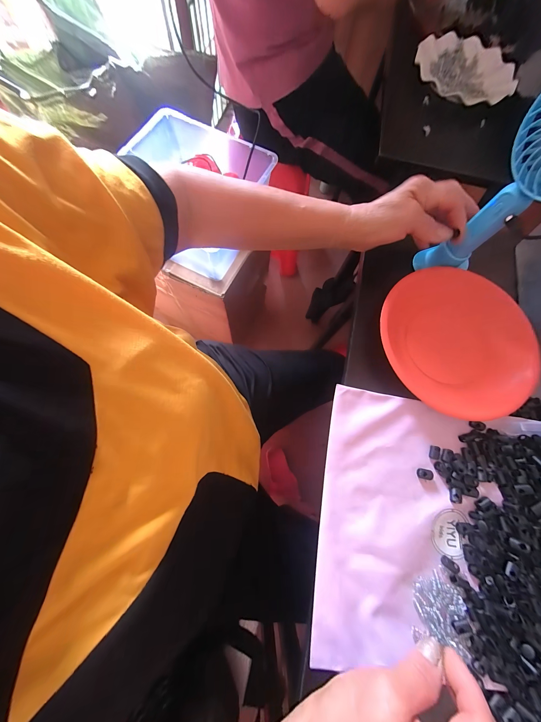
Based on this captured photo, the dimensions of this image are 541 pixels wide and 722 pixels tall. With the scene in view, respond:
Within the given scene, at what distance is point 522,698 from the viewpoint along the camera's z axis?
0.221m

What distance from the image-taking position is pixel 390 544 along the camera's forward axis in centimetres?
25.2

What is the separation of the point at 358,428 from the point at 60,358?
27.7cm

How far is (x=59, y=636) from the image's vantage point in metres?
0.124

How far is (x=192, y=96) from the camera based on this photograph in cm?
85.4

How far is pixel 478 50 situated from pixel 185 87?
834 millimetres

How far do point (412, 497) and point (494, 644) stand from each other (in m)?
0.130

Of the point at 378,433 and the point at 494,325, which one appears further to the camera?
the point at 494,325

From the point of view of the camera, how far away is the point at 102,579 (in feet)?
0.467

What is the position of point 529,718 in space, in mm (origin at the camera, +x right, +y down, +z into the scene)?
(229, 315, 215)

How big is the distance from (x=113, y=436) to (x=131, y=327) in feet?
0.243

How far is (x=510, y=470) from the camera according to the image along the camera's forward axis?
10.58 inches

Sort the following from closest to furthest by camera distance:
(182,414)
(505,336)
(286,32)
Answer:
(182,414) < (505,336) < (286,32)

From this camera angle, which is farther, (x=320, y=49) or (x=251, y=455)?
(x=320, y=49)

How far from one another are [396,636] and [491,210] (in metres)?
0.447

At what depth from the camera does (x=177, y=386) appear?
194mm

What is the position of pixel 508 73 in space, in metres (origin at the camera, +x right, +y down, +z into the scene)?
(0.441, -0.533, 0.451)

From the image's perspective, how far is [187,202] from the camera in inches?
11.49

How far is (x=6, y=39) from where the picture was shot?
1.156 m

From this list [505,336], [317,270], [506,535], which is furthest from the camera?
[317,270]

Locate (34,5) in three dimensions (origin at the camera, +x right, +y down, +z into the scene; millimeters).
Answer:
(-1152, -1731, 1187)

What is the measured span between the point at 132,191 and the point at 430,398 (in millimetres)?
373

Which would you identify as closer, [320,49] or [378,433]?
[378,433]
